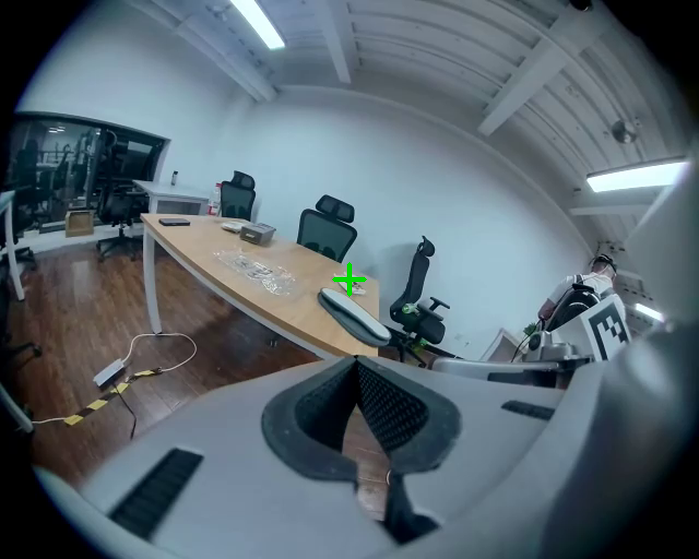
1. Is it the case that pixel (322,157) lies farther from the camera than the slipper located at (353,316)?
Yes.
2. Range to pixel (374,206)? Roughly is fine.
Approximately 173 centimetres.
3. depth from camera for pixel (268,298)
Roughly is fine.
Approximately 41 centimetres.
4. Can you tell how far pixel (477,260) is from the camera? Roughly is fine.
Approximately 167 centimetres.
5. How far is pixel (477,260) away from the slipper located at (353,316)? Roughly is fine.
Approximately 195 centimetres.
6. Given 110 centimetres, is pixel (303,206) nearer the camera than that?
No.
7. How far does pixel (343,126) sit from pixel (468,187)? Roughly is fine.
Approximately 160 centimetres.
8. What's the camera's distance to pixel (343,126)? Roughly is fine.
Approximately 153 centimetres.
